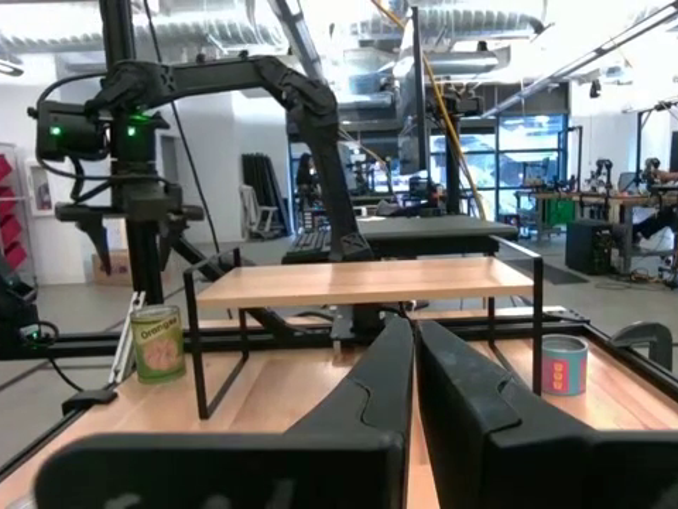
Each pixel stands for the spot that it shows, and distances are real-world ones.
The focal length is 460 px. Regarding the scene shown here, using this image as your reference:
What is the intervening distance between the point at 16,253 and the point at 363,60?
176.06 inches

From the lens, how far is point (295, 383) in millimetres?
637

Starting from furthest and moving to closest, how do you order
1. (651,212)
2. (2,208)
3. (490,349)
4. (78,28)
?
(2,208)
(651,212)
(78,28)
(490,349)

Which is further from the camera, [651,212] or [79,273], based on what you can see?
[79,273]

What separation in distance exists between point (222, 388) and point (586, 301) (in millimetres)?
3943

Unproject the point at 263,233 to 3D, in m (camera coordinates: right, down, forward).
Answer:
(-0.914, -0.250, 5.741)

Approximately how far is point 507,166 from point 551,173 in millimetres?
531

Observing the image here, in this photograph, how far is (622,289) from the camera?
13.694 ft

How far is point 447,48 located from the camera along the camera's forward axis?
199.12 inches

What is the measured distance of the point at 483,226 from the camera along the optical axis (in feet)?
3.848

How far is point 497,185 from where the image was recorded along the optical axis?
5467mm

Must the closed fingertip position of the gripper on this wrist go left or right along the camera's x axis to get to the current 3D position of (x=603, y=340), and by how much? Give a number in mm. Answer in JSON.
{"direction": "right", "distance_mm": 395}

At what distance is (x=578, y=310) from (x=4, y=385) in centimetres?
398.2

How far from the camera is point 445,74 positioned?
523.8 centimetres

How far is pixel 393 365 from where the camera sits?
79mm

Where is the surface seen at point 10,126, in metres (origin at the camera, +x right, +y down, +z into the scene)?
(-3.472, -1.357, 5.132)

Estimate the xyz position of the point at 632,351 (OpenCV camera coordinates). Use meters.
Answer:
(0.423, 0.140, 0.628)

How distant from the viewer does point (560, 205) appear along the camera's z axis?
216.09 inches

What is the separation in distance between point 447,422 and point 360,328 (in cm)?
70.7

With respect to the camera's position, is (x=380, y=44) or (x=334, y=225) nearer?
(x=334, y=225)

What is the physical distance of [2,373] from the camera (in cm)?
295.2

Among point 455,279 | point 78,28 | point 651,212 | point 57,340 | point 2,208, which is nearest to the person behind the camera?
point 455,279

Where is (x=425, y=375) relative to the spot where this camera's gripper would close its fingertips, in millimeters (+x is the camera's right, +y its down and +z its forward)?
(-2, 4, -20)

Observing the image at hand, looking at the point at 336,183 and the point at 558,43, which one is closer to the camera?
the point at 336,183

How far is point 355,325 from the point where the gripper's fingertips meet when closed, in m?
0.680

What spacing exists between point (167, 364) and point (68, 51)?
5147mm

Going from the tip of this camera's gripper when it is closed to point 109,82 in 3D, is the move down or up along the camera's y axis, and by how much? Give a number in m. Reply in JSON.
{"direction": "up", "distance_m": 0.234}
